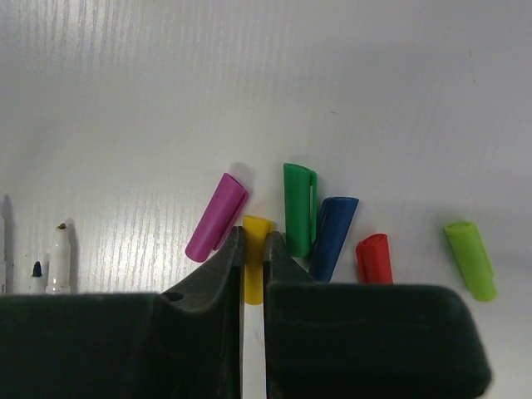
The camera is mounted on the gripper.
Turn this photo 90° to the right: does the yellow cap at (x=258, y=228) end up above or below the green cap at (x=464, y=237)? above
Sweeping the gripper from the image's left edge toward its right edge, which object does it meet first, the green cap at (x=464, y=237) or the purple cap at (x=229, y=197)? the purple cap
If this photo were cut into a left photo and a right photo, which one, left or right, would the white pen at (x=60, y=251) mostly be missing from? right
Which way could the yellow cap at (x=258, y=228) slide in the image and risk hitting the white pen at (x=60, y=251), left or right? left
